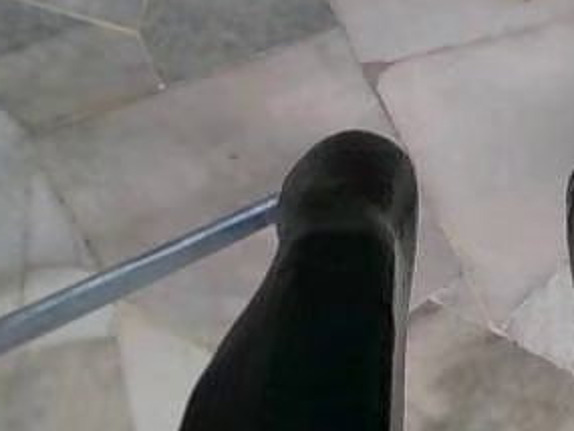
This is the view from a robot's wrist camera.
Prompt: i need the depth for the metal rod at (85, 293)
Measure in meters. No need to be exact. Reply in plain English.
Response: From the viewpoint of this photo, the metal rod at (85, 293) is 0.55 m away.

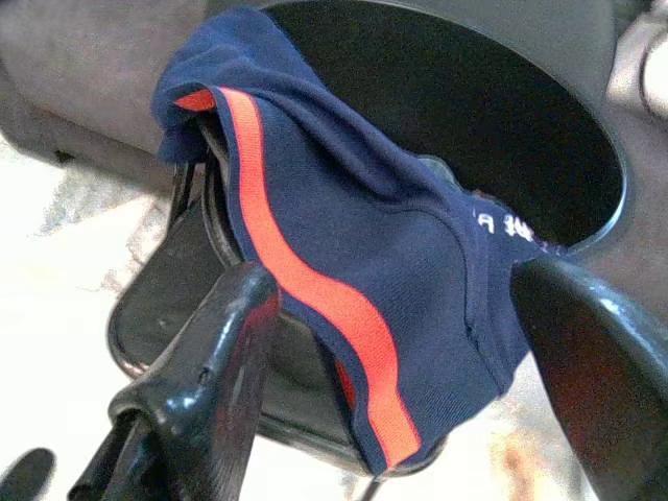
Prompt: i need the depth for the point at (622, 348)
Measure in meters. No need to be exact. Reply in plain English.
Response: From the viewpoint of this photo, the point at (622, 348) is 0.07 m away.

